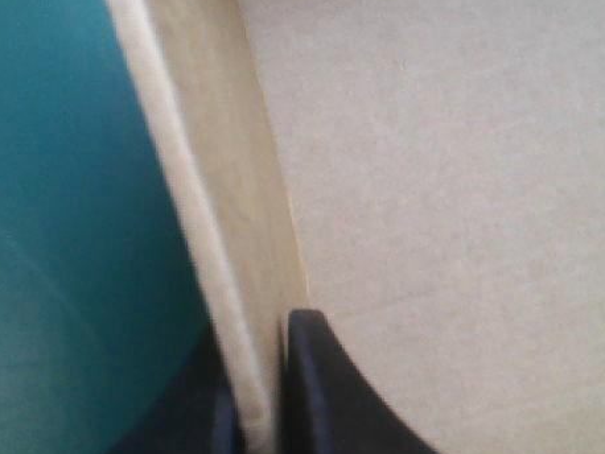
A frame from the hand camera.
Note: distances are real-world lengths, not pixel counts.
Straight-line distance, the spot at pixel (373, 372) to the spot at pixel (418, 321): 0.020 m.
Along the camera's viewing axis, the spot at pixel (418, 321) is 0.190 m out.
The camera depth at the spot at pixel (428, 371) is 0.192 m.
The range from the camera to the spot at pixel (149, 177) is 0.186 m.
